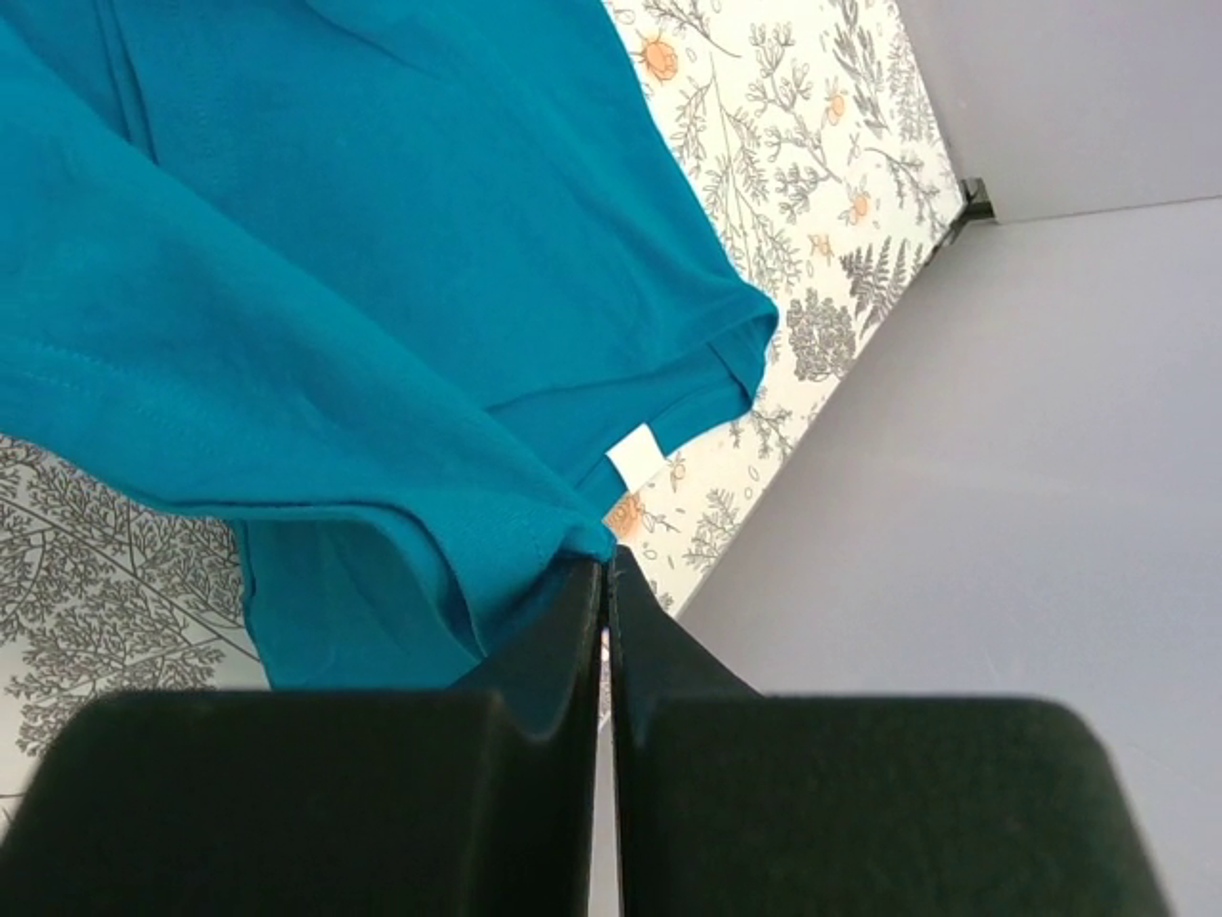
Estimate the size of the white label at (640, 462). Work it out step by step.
Actual size ≈ 2.3 cm
Edges: (626, 438), (650, 478)
Size in pixels = √((650 - 626)² + (478 - 438)²) = 47 px
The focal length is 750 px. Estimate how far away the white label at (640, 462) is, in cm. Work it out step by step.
Distance from the camera = focal length × actual size / size in pixels = 750 × 2.3 / 47 = 36.7 cm
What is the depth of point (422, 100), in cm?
26.9
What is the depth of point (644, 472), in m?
0.354
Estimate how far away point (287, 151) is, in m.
0.243
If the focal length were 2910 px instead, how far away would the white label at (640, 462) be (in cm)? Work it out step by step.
Distance from the camera = focal length × actual size / size in pixels = 2910 × 2.3 / 47 = 142.4 cm
